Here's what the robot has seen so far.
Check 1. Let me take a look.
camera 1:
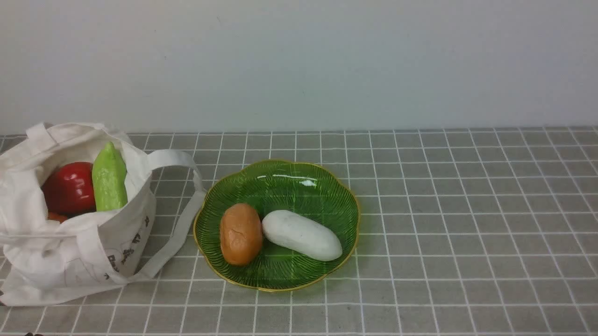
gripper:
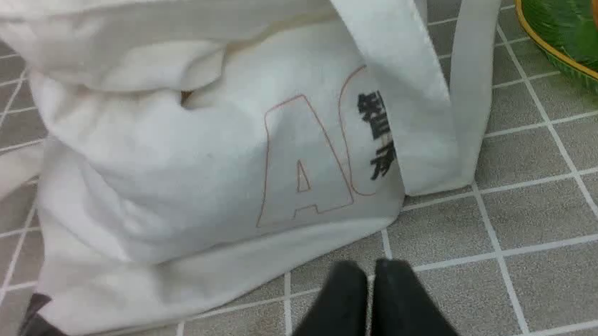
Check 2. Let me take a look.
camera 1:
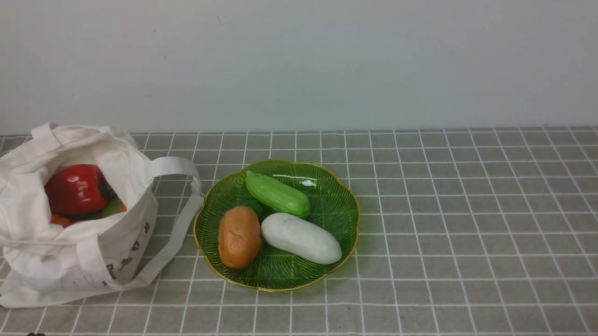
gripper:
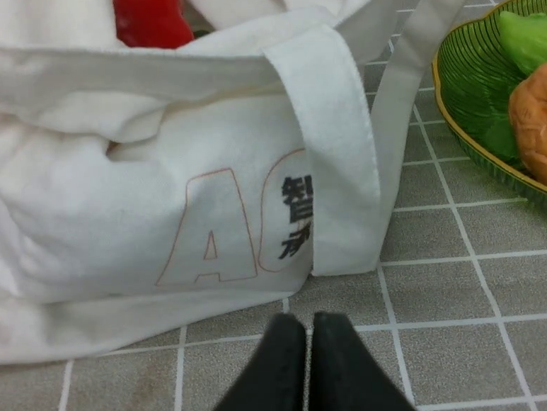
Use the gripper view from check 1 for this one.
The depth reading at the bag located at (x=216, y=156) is 22.7 cm.
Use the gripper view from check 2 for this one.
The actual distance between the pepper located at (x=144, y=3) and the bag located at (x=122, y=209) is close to 13.7 cm.
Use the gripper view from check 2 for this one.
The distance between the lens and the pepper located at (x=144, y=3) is 31.8 cm.
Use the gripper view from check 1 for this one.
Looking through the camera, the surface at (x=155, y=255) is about 27.3 cm away.
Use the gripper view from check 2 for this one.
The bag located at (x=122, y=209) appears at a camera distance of 22.6 cm.
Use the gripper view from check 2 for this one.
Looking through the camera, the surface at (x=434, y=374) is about 27.0 cm away.
